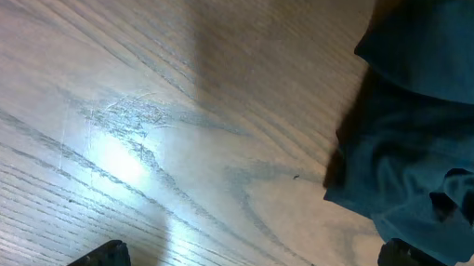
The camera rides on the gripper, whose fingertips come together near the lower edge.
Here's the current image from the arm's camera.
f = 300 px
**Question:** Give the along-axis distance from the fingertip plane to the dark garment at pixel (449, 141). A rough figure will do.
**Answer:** Approx. 0.09 m

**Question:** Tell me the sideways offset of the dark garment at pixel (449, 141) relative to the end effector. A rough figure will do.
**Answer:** Right 0.12 m

